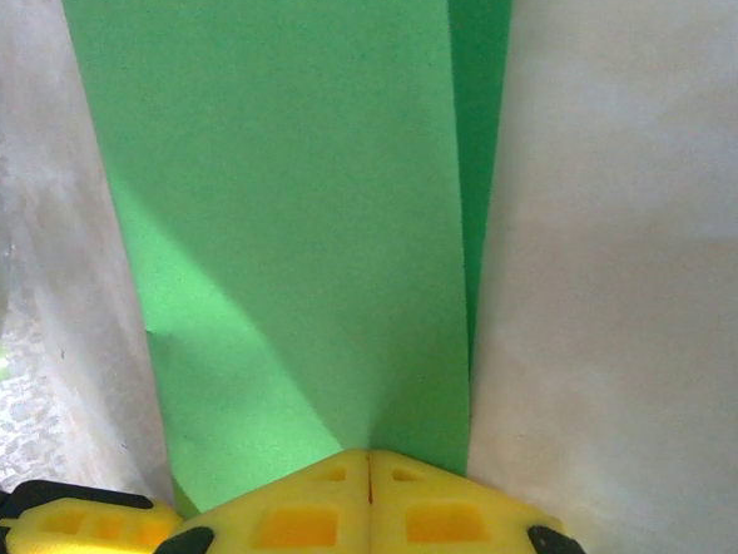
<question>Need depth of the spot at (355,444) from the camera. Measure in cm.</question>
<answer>Approximately 9.3 centimetres.</answer>
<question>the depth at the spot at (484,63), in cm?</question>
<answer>Approximately 6.2 centimetres.</answer>
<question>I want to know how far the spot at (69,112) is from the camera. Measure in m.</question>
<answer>Approximately 0.152 metres.</answer>
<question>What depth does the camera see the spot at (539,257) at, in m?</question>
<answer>Approximately 0.063 metres.</answer>
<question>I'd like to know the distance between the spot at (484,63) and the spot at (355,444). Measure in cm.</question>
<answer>Approximately 6.8 centimetres.</answer>
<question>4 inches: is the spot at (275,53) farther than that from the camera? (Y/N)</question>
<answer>N.</answer>
